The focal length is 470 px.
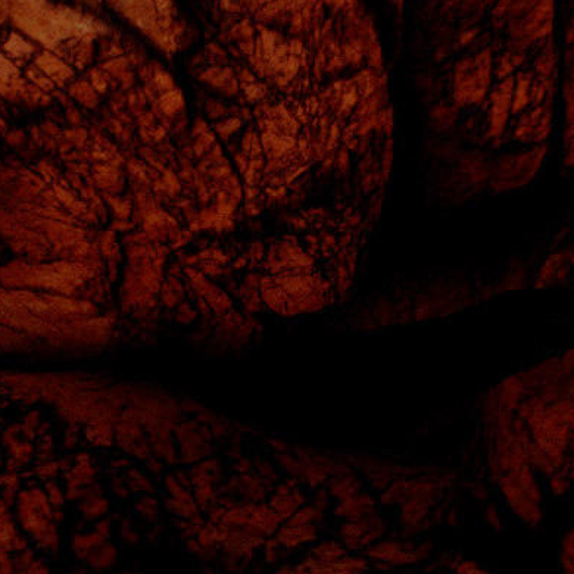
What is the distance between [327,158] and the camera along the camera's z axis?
6095 mm

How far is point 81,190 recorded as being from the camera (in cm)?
636

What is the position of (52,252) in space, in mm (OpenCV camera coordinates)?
(-3587, -557, 7168)

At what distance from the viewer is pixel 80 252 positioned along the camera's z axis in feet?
23.4

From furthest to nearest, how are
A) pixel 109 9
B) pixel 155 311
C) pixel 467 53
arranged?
pixel 155 311 > pixel 467 53 > pixel 109 9

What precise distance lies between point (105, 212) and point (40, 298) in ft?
7.44

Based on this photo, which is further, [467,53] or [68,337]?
[68,337]

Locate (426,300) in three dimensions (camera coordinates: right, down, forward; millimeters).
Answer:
(2534, 218, 8634)

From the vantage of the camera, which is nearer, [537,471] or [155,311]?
[537,471]

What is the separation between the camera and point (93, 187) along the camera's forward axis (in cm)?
635

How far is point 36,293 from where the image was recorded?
7.74 m

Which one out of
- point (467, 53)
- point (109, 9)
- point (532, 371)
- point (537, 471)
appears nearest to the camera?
point (537, 471)

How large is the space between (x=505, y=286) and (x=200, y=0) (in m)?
5.77

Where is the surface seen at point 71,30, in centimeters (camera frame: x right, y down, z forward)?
(-258, -308, 541)

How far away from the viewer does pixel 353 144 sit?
6.04 metres

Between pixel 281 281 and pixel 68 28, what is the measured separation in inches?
175

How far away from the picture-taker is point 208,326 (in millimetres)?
8248

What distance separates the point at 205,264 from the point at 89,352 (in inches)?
116

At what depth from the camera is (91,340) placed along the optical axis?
828 centimetres

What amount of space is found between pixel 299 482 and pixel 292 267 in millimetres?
3032

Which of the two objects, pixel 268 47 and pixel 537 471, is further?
pixel 268 47

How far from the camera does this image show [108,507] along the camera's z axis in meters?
5.57

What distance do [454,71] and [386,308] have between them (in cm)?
458
